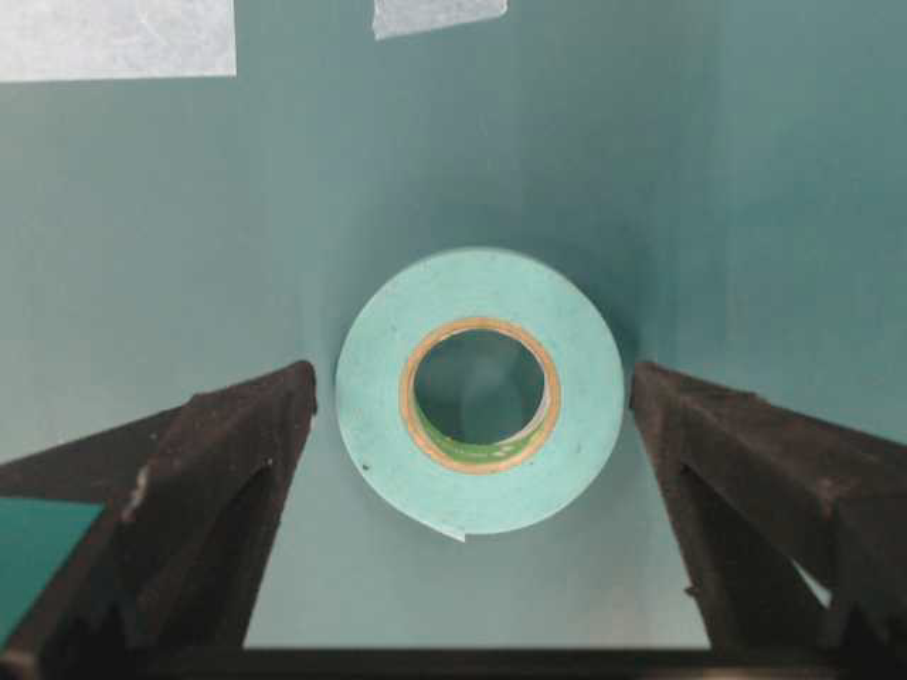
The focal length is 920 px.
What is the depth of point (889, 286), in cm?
17.5
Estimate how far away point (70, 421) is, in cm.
18.5
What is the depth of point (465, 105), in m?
0.171
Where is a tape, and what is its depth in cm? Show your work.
Position in the image: (458, 488)
Opposite edges: (378, 291), (580, 494)
Size in pixels = √((580 - 378)² + (494 - 291)²) = 286 px
True size ≈ 5.3 cm
Depth = focal length × true size / size in pixels = 920 × 5.3 / 286 = 17.0 cm
